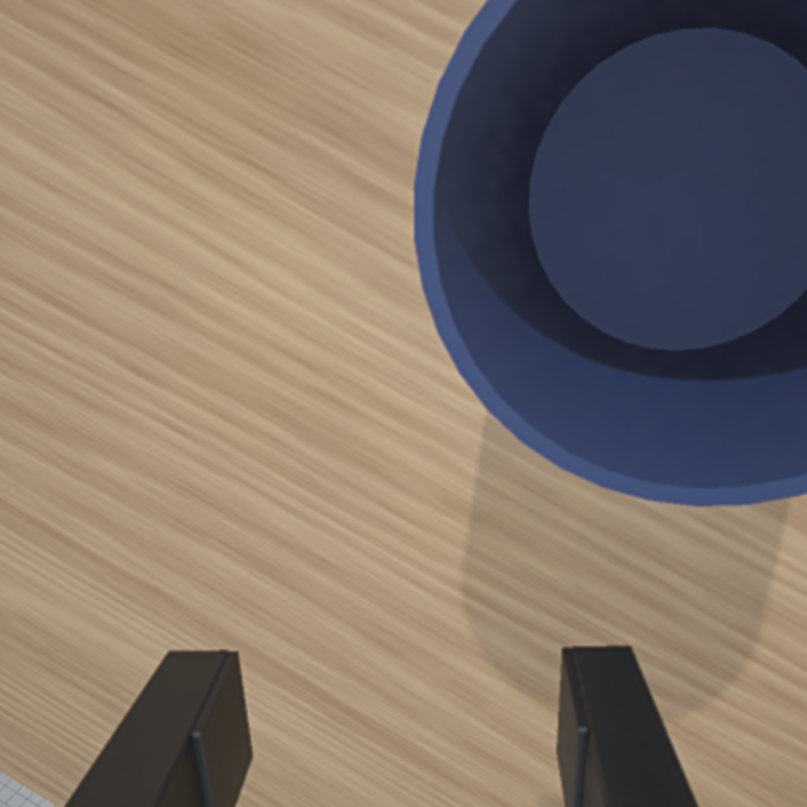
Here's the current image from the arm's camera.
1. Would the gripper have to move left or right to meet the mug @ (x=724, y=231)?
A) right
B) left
A) right
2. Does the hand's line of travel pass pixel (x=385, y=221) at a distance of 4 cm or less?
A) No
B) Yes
A) No
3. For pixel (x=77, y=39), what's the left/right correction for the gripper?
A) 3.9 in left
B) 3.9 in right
A) 3.9 in left
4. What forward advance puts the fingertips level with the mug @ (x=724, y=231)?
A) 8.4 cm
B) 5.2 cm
A) 8.4 cm
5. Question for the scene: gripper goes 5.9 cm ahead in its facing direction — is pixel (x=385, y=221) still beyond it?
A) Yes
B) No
A) Yes
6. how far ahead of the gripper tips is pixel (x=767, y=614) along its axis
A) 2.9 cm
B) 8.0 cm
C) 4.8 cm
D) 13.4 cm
B) 8.0 cm
